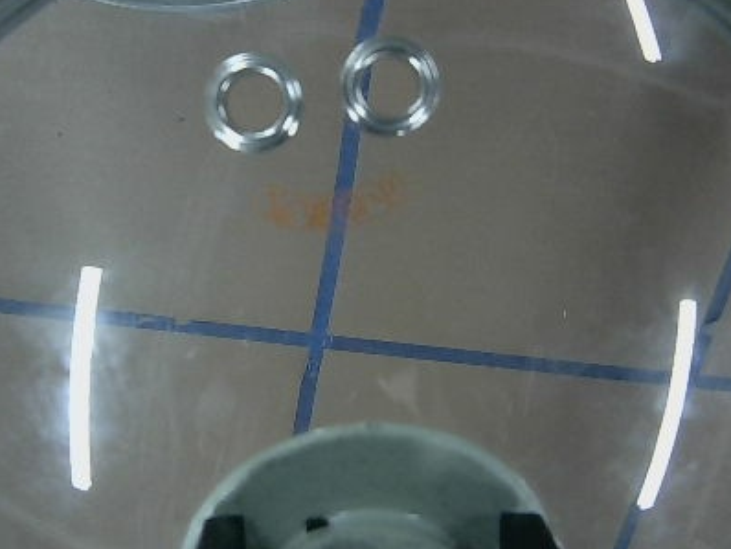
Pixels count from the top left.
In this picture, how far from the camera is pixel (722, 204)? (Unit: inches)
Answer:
That's 18.9 in.
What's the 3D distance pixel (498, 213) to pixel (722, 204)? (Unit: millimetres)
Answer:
They're about 120 mm apart.
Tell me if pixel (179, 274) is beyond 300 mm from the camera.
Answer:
Yes.
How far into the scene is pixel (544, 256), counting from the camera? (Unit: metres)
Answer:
It's 0.502 m away.
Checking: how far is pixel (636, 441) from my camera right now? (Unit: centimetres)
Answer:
55.4 cm.
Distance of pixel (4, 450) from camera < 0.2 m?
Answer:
No.
